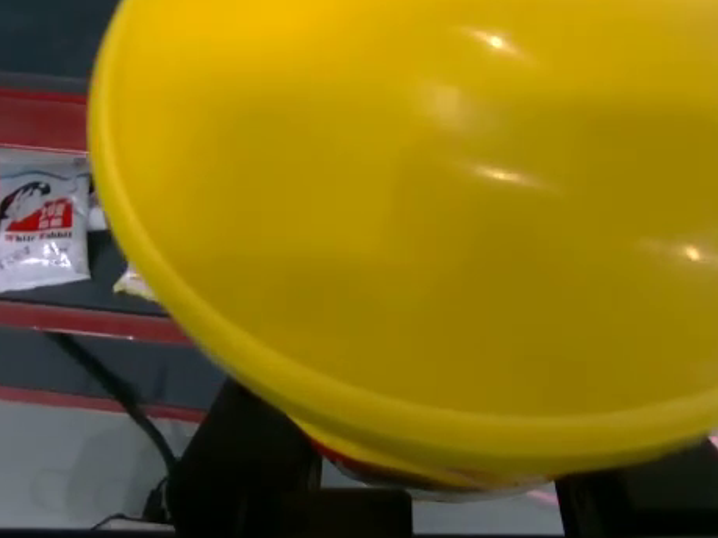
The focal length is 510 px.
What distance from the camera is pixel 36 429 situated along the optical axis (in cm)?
108.6

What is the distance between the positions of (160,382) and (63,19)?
2.788ft

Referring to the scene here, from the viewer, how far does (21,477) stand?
105.4 cm

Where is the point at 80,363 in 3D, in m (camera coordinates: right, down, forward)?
(-0.571, 0.195, 1.080)

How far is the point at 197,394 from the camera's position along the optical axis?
1054 millimetres

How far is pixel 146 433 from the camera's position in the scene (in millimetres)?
1070

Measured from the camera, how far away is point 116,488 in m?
1.035

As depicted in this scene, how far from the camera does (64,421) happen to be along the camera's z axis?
109.0cm

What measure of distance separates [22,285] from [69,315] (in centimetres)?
7.2

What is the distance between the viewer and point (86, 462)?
3.469 ft

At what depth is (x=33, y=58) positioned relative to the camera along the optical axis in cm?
32.3

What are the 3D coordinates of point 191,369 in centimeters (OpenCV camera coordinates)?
(-34.3, 20.8, 107.2)

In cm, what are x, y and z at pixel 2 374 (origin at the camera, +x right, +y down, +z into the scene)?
(-73.2, 21.7, 108.6)

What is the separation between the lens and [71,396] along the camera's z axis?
1.067 meters

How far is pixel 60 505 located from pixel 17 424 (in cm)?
19.6

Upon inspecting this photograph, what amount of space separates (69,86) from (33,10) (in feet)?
0.263

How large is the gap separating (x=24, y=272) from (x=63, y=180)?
0.136 meters
